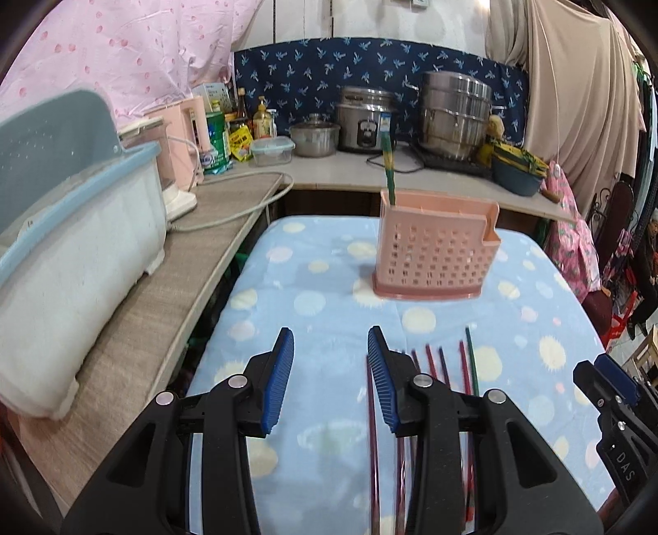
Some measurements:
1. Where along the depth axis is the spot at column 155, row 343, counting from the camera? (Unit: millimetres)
228 millimetres
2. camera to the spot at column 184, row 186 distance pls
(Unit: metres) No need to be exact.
0.54 metres
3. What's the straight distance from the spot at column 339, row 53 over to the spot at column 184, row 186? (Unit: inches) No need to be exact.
35 inches
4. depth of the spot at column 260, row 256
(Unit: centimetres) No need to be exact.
46 centimetres
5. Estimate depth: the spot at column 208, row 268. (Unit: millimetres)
333 millimetres
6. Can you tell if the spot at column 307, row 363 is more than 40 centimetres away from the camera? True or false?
false
